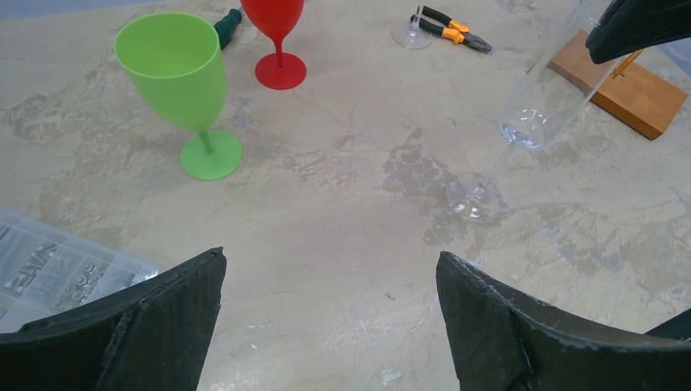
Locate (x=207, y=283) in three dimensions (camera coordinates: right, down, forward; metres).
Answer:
(-0.049, 0.031, 0.125)

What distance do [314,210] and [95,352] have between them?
35.2 centimetres

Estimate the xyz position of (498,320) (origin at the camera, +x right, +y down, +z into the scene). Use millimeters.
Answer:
(38, 31, 87)

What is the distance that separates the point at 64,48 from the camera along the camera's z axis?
507 mm

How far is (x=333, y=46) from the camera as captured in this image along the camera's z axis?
1.838ft

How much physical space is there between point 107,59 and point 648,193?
2.569 feet

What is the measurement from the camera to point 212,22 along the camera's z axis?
56.2cm

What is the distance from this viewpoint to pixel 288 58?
0.535 meters

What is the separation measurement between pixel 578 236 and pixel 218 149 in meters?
0.466

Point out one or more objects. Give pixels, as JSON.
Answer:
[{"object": "wine glass", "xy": [542, 105]}]

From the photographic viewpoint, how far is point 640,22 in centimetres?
21.3

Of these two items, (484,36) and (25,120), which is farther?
(484,36)

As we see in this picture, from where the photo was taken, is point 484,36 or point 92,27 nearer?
point 92,27

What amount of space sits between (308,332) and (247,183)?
0.619ft

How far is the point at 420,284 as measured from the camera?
0.391 m

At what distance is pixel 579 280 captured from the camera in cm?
41.0

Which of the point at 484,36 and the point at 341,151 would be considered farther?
the point at 484,36

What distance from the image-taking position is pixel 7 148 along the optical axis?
42.3 cm
